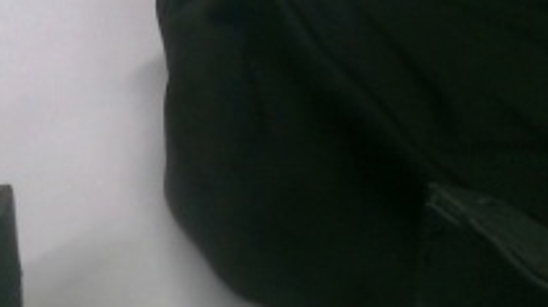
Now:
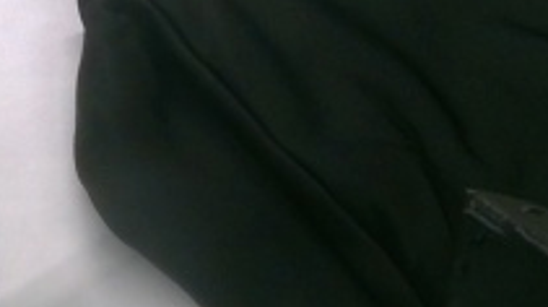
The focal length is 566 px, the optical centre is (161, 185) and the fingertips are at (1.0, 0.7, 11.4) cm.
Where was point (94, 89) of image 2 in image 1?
[183, 100]
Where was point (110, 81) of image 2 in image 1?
[201, 89]
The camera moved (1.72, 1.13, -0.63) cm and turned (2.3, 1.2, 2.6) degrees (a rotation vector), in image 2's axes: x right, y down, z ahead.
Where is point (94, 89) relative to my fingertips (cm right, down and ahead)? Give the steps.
Same point in image 1: (183, 100)
Lens distortion: small
With the camera's turn undone = (183, 100) rotated by (-2.3, -1.2, -2.6) degrees = (168, 123)
Shift in x = 168 − 94 = 74 px
Pixels from centre = 168 − 161 = 7 px
Depth = (focal length × move right − pixels from centre × move ahead) / shift = (566 × 1.72 − 7 × (-0.63)) / 74 = (973.52 − (-4.41)) / 74 = 977.93 / 74 = 13.2 cm
Right of the camera = (x − centre x) × depth / focal length = (94 − 161) × 13.2 / 566 = -1.6 cm
Down from the camera = (y − centre y) × depth / focal length = (89 − 185) × 13.2 / 566 = -2.2 cm
From the fingertips = (right, down, depth) − fingertips = (-1.6, -2.2, 13.2) − (1.0, 0.7, 11.4) = (-2.6, -2.9, 1.8) cm
Between the fingers? no
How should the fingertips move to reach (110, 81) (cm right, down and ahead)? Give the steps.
Same point in image 1: (201, 89)
Lens distortion: small
With the camera's turn undone = (201, 89) rotated by (-2.3, -1.2, -2.6) degrees = (185, 111)
Shift in x = 185 − 110 = 75 px
Pixels from centre = 185 − 161 = 24 px
Depth = (focal length × move right − pixels from centre × move ahead) / shift = (566 × 1.72 − 24 × (-0.63)) / 75 = (973.52 − (-15.12)) / 75 = 988.64 / 75 = 13.2 cm
Right of the camera = (x − centre x) × depth / focal length = (110 − 161) × 13.2 / 566 = -1.2 cm
Down from the camera = (y − centre y) × depth / focal length = (81 − 185) × 13.2 / 566 = -2.4 cm
From the fingertips = (right, down, depth) − fingertips = (-1.2, -2.4, 13.2) − (1.0, 0.7, 11.4) = (-2.2, -3.1, 1.8) cm
Between the fingers? no
